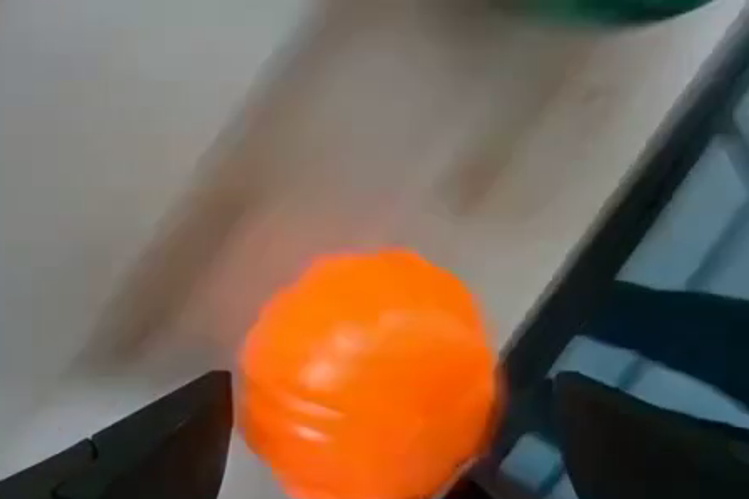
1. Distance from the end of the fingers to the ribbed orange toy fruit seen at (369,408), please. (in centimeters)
0.9 cm.
